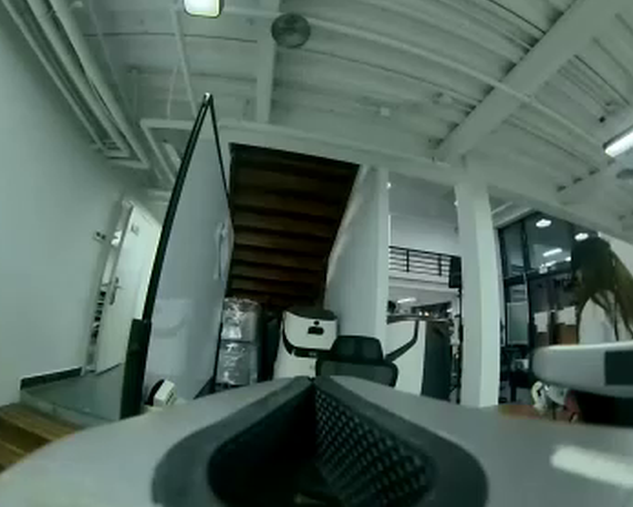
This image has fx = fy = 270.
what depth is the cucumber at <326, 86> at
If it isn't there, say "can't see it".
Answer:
can't see it
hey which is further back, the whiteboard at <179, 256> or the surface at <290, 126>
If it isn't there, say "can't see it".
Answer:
The surface at <290, 126>
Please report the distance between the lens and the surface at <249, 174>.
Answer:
Roughly 2.55 metres
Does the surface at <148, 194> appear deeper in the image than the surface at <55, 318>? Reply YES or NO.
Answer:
YES
